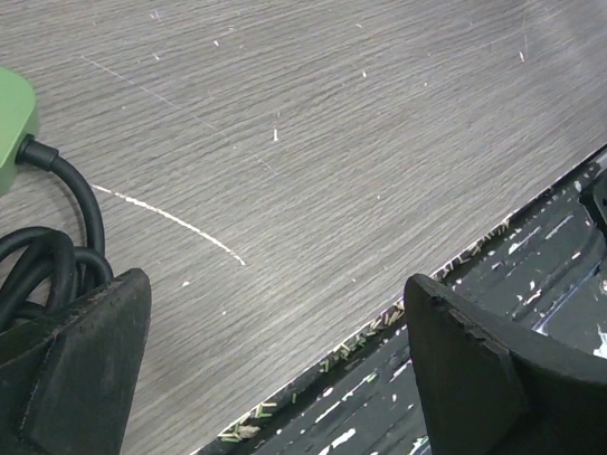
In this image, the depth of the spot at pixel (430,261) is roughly 296 millimeters.
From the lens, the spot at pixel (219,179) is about 240 millimeters away.
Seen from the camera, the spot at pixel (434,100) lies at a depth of 322 millimeters.
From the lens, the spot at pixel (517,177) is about 347 millimeters away.
